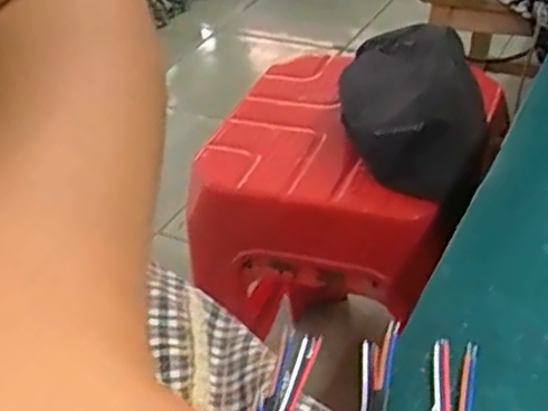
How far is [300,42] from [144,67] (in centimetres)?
176.7

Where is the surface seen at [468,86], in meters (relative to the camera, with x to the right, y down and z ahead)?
(0.177, -0.109, 0.657)

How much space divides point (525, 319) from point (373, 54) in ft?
1.909

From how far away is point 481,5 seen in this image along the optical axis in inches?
42.59

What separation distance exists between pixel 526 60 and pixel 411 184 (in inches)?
21.47

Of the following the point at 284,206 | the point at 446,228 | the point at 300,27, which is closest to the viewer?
the point at 446,228

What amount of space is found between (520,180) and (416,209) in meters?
0.344

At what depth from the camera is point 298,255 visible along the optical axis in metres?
0.712

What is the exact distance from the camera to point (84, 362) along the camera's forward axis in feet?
0.491

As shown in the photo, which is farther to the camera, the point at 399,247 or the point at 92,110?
the point at 399,247

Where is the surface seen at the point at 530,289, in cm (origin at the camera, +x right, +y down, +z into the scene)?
(8.6, 2.9, 24.2)

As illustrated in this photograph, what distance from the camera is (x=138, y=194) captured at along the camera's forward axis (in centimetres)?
21.9

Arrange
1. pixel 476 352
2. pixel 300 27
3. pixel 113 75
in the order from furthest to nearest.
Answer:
pixel 300 27, pixel 113 75, pixel 476 352

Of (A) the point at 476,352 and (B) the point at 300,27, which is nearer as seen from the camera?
(A) the point at 476,352

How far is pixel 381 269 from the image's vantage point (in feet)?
2.182

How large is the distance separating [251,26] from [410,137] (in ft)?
5.108

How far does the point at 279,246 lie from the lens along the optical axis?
71.6 centimetres

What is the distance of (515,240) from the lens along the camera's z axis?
0.260m

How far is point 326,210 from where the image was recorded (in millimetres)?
664

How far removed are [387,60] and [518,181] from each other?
48.8cm

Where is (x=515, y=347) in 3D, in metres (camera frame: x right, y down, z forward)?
(0.075, 0.045, 0.225)

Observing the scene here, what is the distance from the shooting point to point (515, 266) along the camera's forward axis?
9.83 inches
